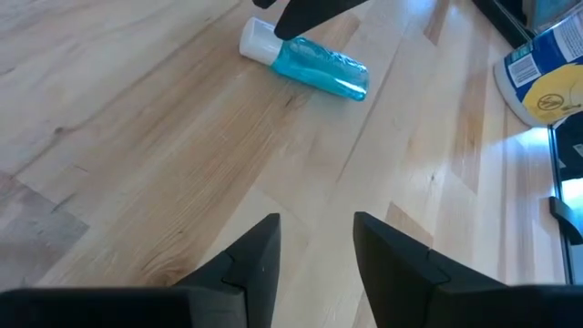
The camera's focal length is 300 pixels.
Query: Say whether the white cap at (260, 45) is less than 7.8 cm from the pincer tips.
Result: no
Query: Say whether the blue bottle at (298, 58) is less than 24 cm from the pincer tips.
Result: yes
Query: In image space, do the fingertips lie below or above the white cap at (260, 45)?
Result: below
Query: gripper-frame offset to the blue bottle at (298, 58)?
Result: 0.7 cm left / 5.6 cm up / 9.6 cm forward
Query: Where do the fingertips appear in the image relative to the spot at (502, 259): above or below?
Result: above
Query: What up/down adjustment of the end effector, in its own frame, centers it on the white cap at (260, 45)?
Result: 6.4 cm up
